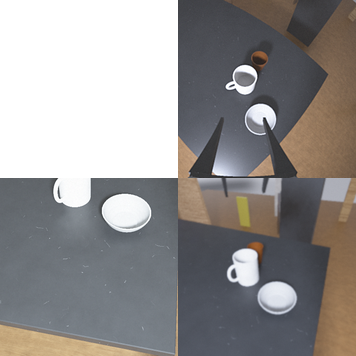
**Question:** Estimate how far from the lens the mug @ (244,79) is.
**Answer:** 21.6 inches

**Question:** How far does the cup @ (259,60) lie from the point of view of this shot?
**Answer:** 22.3 inches

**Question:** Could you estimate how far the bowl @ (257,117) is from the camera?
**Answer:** 20.4 inches

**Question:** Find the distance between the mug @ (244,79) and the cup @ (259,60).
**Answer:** 4.5 inches

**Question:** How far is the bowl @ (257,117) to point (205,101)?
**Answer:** 9.3 inches

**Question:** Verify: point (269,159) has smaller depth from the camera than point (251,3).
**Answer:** yep

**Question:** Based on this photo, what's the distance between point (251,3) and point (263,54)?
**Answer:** 76.2 inches

